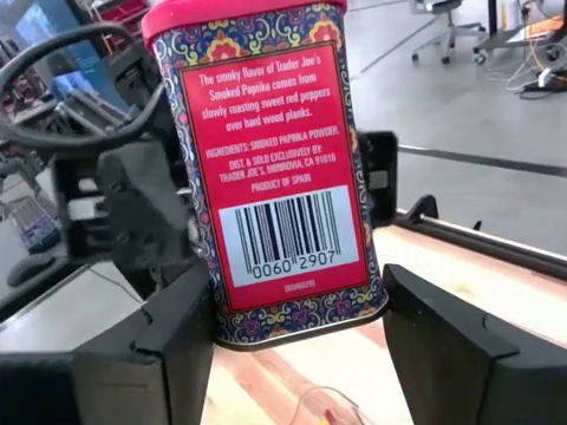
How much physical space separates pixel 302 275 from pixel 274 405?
51.6 cm

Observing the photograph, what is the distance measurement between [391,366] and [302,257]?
50.4cm

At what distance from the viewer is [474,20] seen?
3.551 meters

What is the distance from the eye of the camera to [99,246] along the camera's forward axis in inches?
7.66

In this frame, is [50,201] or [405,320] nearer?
[405,320]

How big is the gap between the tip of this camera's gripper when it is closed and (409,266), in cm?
58.5

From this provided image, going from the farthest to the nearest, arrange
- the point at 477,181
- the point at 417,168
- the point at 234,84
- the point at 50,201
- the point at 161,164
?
the point at 417,168
the point at 477,181
the point at 50,201
the point at 161,164
the point at 234,84

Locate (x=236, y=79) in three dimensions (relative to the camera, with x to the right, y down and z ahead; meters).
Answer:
(-0.010, -0.028, 0.081)

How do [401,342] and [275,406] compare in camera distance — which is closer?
[401,342]

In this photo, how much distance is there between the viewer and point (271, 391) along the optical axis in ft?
1.811

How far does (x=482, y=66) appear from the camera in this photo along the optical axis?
3.230 m

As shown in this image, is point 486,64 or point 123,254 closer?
point 123,254

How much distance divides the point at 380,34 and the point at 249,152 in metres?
5.211

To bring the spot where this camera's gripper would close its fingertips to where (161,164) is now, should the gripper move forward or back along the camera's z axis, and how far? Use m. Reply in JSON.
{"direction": "forward", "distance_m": 0.062}

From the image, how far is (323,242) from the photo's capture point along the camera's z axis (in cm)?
8.7

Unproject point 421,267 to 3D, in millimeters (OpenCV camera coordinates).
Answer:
(225, 90, 642)

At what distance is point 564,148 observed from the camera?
211.9 centimetres

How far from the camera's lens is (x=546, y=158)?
2.096 metres

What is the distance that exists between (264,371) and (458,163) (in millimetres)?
2109

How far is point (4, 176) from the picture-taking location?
332.4cm

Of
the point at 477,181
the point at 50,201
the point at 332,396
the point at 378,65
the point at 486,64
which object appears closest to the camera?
the point at 332,396

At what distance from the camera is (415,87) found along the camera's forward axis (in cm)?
334.3

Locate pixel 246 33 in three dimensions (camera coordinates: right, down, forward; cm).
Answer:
(-0.8, -3.7, 8.0)

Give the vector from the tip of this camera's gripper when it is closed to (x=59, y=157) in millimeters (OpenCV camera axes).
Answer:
(-113, -45, 70)

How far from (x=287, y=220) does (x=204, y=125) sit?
0.027 meters

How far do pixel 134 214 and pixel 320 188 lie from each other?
116 millimetres

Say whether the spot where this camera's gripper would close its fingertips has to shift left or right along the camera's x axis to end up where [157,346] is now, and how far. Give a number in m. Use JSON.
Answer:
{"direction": "left", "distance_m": 0.025}
